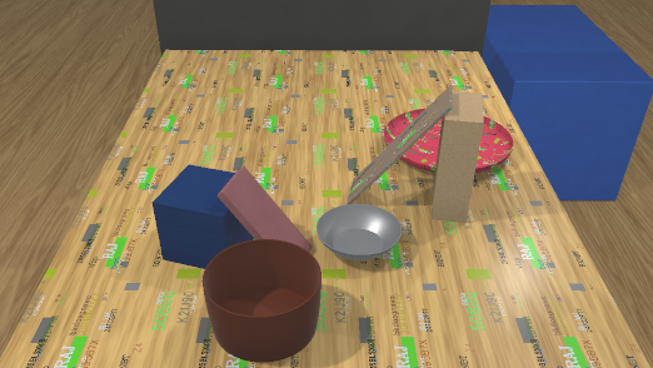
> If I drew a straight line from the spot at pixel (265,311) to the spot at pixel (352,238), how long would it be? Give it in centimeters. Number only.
17.7
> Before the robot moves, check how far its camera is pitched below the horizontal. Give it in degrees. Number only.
33
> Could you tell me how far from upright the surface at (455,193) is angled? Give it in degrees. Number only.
0
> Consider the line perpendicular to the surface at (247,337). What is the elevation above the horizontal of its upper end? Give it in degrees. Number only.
3
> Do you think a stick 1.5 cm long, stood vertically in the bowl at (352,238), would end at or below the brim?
Yes
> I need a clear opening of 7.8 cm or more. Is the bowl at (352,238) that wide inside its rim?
Yes
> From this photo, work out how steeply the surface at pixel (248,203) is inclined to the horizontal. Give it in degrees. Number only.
50
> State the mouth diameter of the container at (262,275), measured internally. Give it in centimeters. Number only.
12.6
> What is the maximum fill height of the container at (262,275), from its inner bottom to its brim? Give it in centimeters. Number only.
6.9
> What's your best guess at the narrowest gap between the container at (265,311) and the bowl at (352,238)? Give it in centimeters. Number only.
6.5
